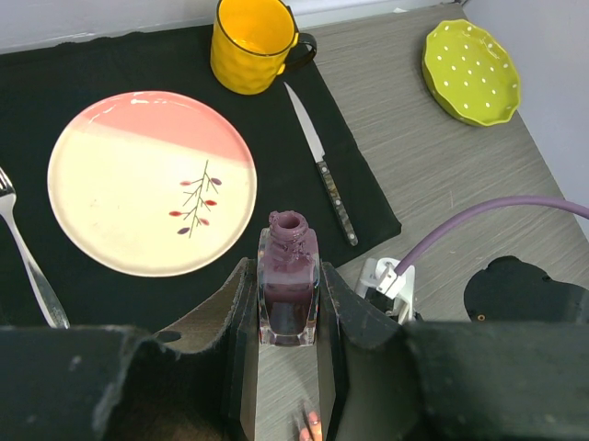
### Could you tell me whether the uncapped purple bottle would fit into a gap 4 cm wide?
Yes

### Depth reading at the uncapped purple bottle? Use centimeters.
11.4 cm

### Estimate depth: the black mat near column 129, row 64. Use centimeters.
41.4 cm

